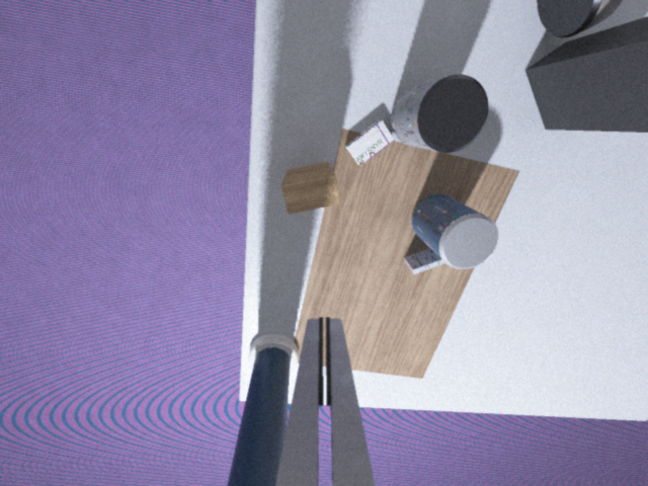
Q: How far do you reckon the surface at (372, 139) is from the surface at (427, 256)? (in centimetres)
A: 20.0cm
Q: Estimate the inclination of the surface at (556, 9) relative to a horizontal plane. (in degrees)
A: 90 degrees
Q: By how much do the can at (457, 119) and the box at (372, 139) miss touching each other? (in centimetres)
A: 0.6cm
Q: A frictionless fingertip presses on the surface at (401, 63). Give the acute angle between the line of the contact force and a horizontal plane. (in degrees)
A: 90 degrees
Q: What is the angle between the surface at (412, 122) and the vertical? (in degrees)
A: 0 degrees
